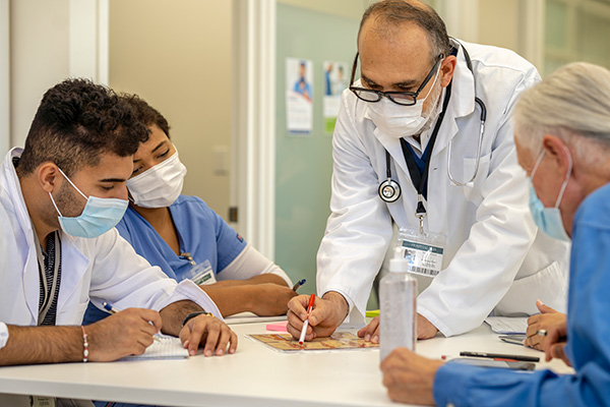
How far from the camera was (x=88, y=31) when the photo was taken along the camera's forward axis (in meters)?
2.43

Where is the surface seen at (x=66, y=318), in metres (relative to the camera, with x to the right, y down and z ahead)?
(-0.61, 0.30, 1.79)

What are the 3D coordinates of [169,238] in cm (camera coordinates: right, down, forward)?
(-48, 12, 247)

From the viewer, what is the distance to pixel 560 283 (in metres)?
1.96

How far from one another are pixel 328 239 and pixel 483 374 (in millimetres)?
1058

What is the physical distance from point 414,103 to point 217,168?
2.71 meters

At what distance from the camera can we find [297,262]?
364 cm

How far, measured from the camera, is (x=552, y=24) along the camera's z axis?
4539 mm

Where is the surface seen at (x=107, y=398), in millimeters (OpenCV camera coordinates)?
(-366, 360, 1286)

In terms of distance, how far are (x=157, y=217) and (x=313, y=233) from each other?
1376mm

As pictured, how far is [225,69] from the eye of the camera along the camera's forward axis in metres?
4.51

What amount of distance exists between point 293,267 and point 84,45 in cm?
165

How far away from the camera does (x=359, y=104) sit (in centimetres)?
221

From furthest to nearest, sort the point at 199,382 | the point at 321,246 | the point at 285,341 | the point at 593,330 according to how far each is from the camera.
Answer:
the point at 321,246, the point at 285,341, the point at 199,382, the point at 593,330

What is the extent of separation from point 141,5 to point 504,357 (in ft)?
11.6

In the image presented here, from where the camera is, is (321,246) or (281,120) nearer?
(321,246)

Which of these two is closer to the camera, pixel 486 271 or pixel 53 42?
pixel 486 271

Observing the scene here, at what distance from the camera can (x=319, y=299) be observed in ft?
5.99

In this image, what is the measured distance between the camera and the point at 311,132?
3631 millimetres

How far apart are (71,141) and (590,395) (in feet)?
4.36

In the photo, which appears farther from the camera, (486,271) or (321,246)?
(321,246)

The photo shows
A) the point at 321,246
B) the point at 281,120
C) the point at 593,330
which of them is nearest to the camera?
the point at 593,330

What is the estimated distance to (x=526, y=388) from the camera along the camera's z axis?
3.38ft
